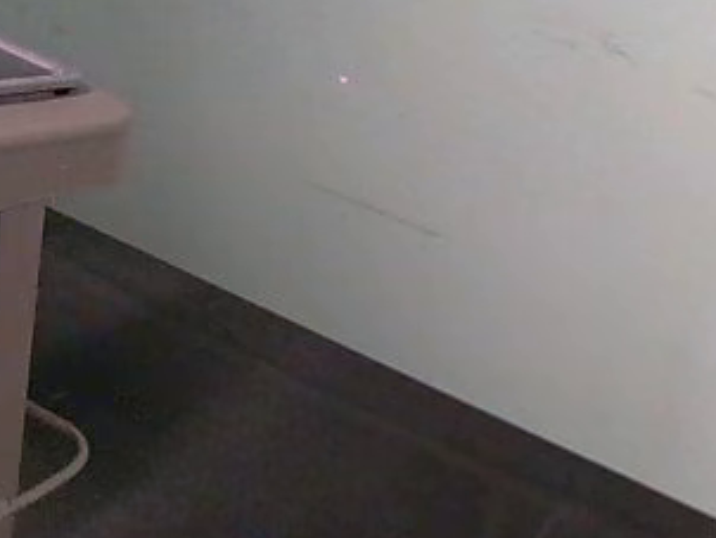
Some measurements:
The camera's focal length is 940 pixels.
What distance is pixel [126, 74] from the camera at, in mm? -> 861
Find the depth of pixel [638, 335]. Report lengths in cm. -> 72.6
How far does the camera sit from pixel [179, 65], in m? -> 0.835
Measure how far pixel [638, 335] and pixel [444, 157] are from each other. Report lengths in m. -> 0.211
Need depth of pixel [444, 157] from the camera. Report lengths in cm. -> 75.4
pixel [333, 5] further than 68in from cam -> No.
